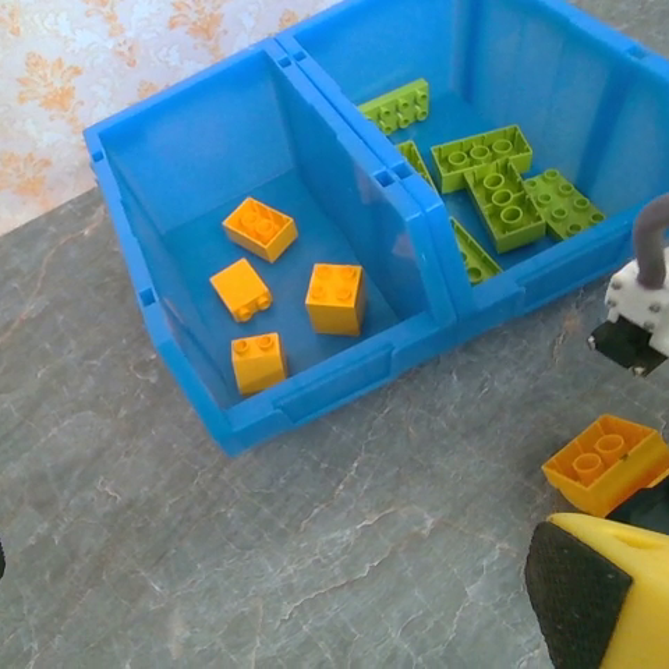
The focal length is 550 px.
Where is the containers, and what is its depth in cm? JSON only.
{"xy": [120, 140], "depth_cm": 39.3}
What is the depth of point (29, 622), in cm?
33.6
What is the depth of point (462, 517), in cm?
30.3
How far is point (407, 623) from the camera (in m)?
0.285
